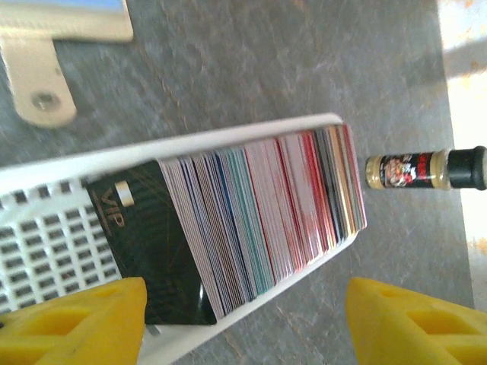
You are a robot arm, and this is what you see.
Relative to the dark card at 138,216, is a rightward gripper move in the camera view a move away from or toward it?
away from
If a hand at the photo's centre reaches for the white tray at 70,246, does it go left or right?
left
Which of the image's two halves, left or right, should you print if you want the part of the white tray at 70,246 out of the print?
right
